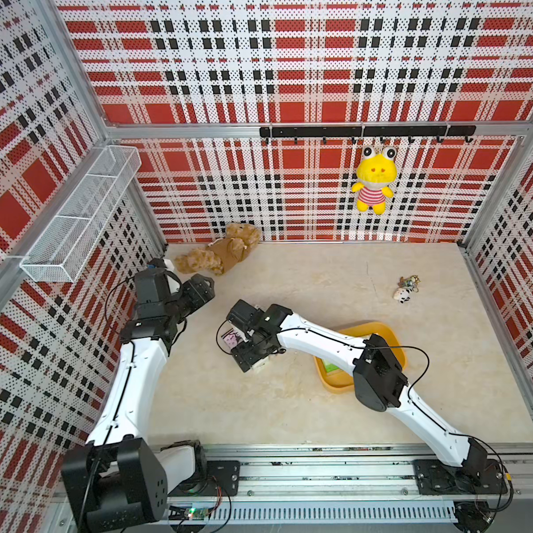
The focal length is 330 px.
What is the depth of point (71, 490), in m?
0.386
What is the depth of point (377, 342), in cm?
60.5
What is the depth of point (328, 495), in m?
0.736
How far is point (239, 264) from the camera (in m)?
1.149
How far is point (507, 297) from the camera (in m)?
1.067
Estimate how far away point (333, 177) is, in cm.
107.7
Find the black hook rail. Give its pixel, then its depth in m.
(294, 132), 0.896 m
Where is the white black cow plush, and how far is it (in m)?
(403, 295), 1.064 m
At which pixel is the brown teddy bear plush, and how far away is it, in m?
(218, 256), 1.074 m
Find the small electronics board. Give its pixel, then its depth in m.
(192, 512), 0.703 m
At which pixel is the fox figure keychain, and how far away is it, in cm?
(413, 282), 110.2 cm
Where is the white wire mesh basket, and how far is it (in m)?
(57, 255), 0.694 m
